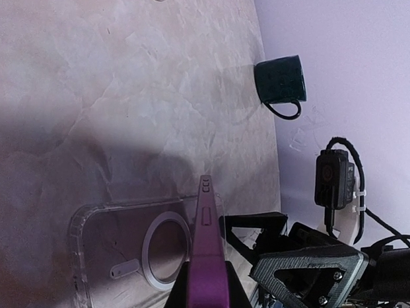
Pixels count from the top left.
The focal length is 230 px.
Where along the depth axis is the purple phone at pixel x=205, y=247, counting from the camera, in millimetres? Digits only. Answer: 80
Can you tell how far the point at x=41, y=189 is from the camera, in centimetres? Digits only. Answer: 8.0
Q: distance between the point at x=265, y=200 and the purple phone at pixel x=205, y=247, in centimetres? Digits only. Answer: 35.4
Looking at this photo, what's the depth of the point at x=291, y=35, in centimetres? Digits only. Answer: 54.9
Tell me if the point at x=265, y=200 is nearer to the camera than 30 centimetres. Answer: no
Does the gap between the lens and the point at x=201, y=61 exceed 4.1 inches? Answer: yes
